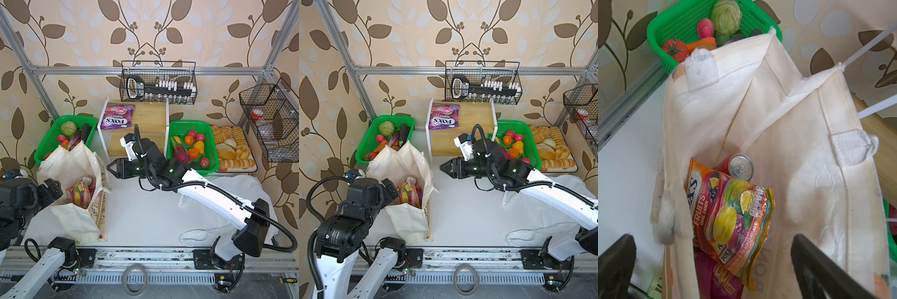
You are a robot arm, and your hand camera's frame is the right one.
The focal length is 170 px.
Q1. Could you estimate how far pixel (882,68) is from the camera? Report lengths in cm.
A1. 58.3

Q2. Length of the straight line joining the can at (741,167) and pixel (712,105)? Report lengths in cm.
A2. 13.2

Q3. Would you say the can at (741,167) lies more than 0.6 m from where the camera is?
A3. nope

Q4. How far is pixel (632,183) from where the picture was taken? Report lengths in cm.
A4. 31.3

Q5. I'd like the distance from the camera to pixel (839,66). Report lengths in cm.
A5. 23.6

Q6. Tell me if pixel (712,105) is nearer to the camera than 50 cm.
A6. yep

